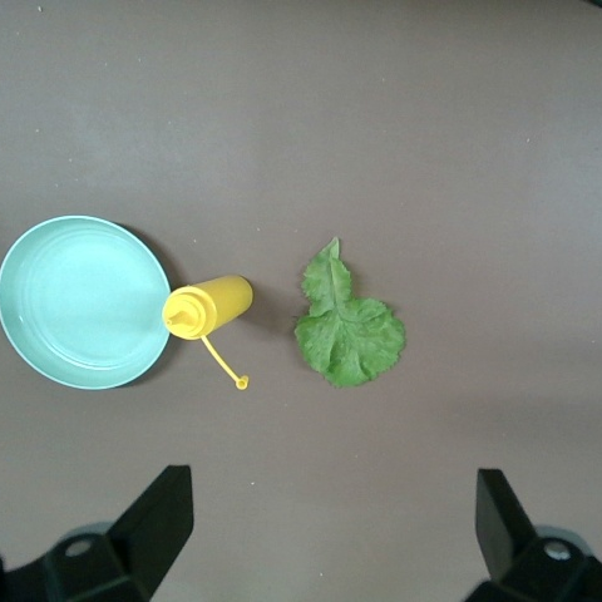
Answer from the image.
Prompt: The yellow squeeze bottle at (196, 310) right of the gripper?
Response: No.

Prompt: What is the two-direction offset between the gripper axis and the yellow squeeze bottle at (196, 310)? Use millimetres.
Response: Left 136 millimetres; up 24 millimetres.

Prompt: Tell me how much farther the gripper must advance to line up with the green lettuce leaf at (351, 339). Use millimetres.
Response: 398 millimetres.

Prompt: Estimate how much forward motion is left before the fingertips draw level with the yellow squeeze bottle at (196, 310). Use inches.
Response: 10.1 inches.

